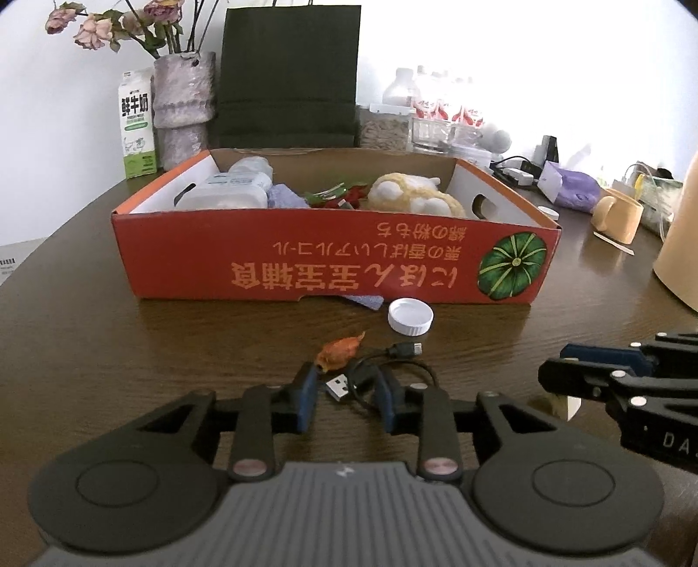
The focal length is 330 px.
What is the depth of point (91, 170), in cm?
59.8
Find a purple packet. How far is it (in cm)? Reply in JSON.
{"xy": [572, 188], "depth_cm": 52.6}
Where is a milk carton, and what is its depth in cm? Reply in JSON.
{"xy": [138, 131], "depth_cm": 50.4}
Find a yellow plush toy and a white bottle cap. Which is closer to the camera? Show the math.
Yellow plush toy: pixel (415, 194), depth ≈ 30.0 cm
White bottle cap: pixel (410, 316), depth ≈ 21.4 cm
Compare the depths: 21.4 < 30.0
Closer to the camera: white bottle cap
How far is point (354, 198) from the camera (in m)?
0.329
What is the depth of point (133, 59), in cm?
47.6
